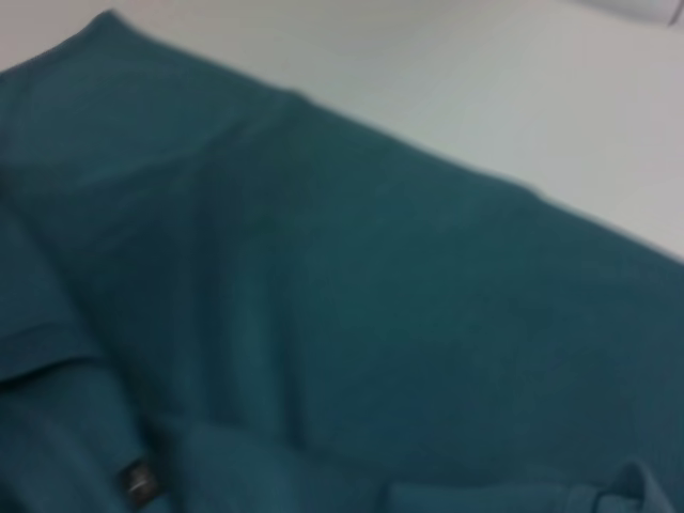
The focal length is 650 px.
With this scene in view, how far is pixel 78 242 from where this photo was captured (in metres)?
0.377

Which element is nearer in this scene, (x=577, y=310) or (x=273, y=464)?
(x=273, y=464)

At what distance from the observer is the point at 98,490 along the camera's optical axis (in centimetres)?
27.4

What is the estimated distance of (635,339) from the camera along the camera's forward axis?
0.378 metres

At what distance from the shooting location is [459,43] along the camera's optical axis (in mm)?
652

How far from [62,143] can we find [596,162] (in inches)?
15.69

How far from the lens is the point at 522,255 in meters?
0.419

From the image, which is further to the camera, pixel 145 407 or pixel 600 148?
pixel 600 148

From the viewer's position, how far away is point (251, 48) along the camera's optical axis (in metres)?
0.582

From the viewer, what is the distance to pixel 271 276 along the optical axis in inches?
14.77

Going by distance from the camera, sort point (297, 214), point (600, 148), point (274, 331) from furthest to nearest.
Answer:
point (600, 148), point (297, 214), point (274, 331)

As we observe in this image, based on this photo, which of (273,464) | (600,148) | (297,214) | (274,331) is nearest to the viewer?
(273,464)

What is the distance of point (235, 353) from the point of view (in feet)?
1.093

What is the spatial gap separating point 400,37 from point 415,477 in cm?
47.1

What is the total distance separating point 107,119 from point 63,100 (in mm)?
39

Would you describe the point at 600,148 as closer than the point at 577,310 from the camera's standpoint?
No

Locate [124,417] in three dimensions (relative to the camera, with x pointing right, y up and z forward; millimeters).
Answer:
(-103, -72, 300)

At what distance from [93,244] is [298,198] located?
0.429ft

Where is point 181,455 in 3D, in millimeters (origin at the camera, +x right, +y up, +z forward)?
(-74, -87, 290)

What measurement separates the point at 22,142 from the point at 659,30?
2.229ft

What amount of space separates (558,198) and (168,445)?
32.4cm

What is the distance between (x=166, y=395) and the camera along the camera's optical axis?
31.1 centimetres

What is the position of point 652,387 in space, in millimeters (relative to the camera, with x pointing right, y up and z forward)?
(165, -69, 353)
